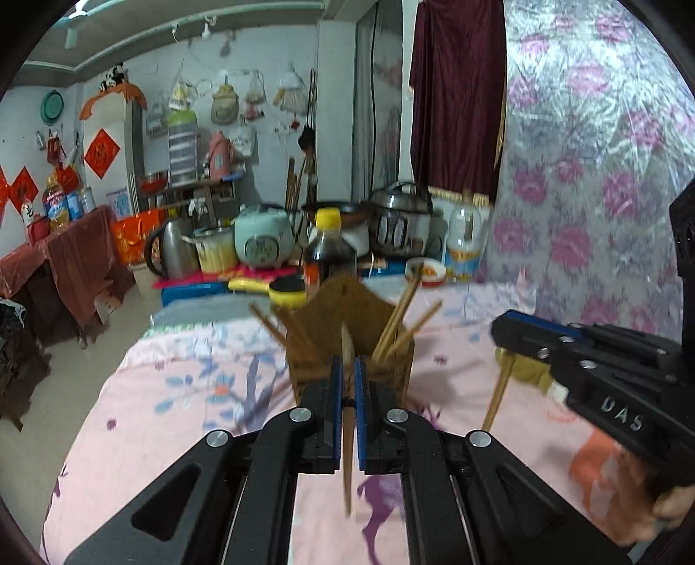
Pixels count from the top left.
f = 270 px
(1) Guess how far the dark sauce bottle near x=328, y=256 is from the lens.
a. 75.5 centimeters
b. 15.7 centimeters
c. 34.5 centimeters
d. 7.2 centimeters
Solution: c
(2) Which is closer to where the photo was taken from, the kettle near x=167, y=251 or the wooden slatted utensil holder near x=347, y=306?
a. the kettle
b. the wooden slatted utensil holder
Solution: b
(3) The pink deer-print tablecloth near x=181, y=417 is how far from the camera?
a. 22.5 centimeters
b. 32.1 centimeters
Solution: b
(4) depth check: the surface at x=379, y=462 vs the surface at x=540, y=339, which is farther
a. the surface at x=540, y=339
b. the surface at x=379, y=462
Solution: a
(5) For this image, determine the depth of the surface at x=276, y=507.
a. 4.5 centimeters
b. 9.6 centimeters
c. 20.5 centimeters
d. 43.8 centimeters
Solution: a
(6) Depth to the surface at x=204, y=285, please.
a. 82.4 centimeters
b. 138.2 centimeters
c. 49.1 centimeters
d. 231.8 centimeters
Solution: a
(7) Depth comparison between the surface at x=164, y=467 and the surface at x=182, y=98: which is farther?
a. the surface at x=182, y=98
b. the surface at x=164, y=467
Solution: a
